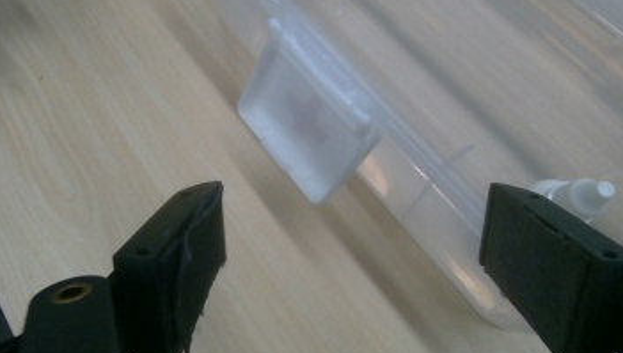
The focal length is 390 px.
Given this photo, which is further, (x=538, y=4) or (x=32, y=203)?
(x=538, y=4)

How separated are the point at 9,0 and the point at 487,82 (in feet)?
1.160

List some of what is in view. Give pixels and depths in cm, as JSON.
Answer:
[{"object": "latch", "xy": [306, 126], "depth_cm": 18.1}, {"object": "box", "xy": [492, 100], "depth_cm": 25.2}, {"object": "small white bottle", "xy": [575, 196], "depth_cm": 15.3}]

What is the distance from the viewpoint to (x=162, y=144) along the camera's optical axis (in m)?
0.252

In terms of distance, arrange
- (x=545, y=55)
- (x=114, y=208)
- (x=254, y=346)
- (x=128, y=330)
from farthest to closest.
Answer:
(x=545, y=55)
(x=114, y=208)
(x=254, y=346)
(x=128, y=330)

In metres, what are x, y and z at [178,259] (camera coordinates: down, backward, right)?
(0.016, -0.072, -0.025)

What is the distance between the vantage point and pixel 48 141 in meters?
0.256

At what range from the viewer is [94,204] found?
24.1cm

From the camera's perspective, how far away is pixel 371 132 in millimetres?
149

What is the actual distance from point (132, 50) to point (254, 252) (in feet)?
0.561

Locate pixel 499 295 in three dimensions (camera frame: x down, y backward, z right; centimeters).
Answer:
(6.7, -21.5, 10.6)

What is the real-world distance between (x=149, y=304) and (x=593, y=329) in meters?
0.078

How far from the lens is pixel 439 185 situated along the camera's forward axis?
0.143m

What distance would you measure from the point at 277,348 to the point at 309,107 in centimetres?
13.2

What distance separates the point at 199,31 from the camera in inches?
10.96

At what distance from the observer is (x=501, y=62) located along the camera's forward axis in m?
0.260

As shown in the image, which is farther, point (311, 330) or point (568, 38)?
point (568, 38)

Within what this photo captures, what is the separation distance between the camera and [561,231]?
0.239 ft
